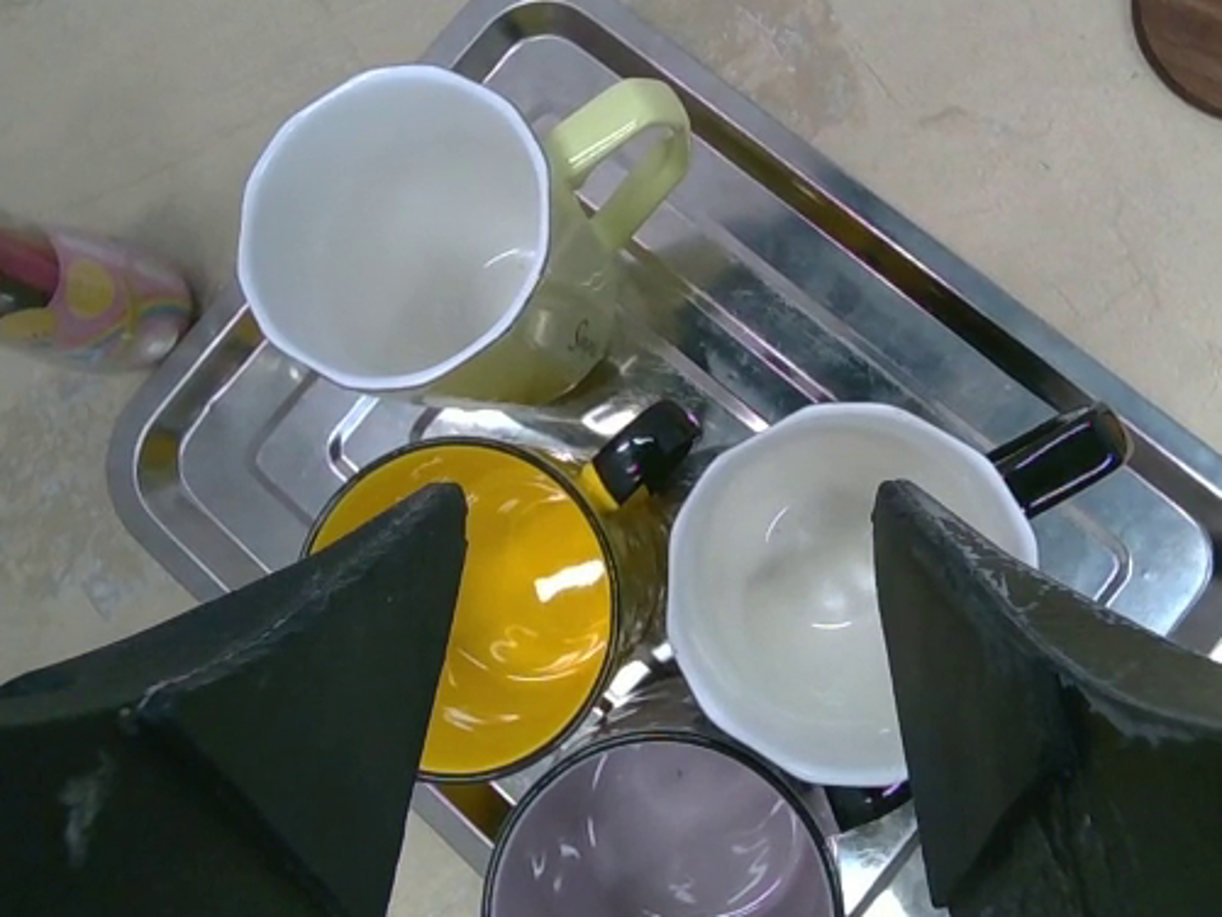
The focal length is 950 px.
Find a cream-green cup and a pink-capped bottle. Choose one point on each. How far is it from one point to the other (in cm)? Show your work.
Cream-green cup: pixel (391, 252), depth ≈ 29.0 cm
Pink-capped bottle: pixel (37, 284), depth ≈ 28.1 cm
Offset in the image plane ≈ 10.5 cm
Depth offset = 29.0 - 28.1 = 0.9 cm
Straight-line distance = sqrt(offset in the image plane^2 + depth offset^2) = sqrt(10.5^2 + 0.9^2) = 10.5 cm
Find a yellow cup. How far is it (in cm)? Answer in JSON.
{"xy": [476, 642], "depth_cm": 31.3}
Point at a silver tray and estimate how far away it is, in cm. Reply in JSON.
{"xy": [903, 301], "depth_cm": 33.2}
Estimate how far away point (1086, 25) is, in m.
0.341
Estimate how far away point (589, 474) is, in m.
0.256
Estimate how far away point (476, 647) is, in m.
0.312
